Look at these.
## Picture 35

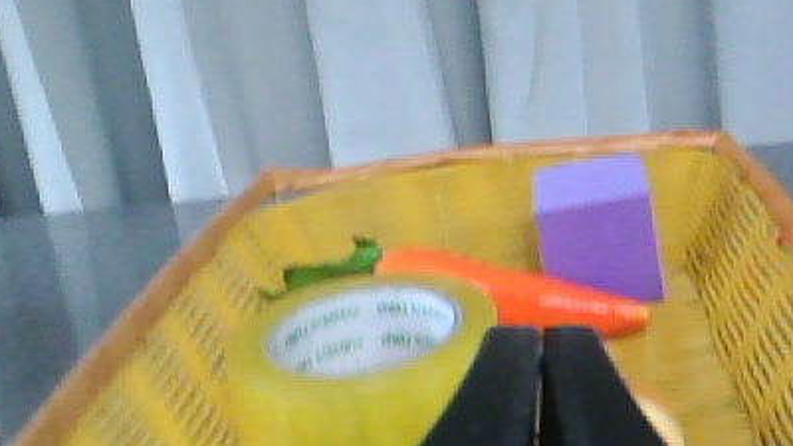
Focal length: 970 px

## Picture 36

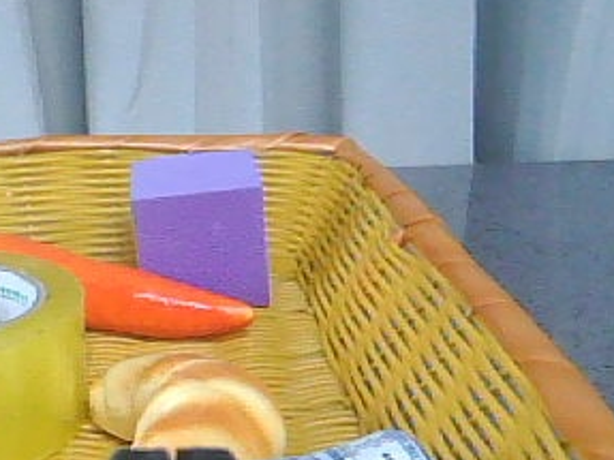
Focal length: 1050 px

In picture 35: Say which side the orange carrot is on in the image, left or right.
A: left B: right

B

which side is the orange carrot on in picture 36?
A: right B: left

B

